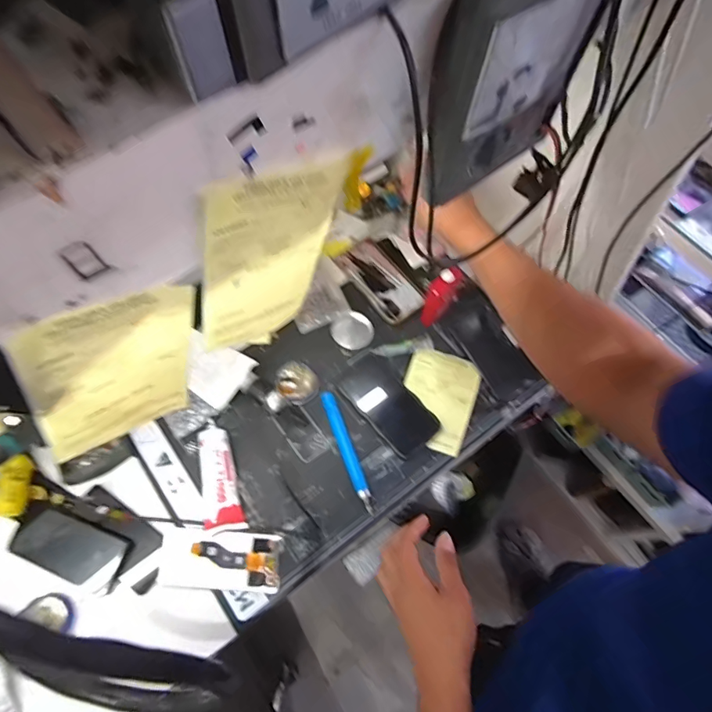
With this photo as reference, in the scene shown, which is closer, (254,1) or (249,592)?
(254,1)

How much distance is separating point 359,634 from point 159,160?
4.321ft

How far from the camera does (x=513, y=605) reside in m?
1.22

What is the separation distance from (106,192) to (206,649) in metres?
0.57

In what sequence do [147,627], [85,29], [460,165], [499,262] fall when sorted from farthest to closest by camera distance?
[147,627], [499,262], [460,165], [85,29]

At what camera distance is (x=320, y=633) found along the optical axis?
1214mm

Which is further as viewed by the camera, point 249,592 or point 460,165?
point 249,592

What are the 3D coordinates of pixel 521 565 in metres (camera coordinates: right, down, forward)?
(0.446, 0.567, 1.249)

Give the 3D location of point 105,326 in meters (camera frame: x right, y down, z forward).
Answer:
(-0.152, -0.018, 0.272)

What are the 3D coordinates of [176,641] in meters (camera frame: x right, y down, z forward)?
(-0.226, 0.358, 0.563)

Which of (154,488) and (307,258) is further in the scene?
(154,488)

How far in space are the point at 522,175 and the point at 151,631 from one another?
72.8 centimetres

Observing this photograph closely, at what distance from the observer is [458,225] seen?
0.51 metres

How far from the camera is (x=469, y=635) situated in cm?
43.2

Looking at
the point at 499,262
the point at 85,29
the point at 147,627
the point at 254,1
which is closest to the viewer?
the point at 254,1

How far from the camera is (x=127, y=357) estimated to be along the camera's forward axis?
304mm

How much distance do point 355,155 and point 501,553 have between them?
4.115 feet

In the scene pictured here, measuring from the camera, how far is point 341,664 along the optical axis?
3.890 feet

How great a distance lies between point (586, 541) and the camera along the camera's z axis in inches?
51.08

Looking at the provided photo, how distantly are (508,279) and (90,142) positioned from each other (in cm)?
40.7

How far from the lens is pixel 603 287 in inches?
20.69

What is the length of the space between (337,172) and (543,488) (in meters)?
1.29

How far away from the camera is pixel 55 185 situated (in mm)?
191
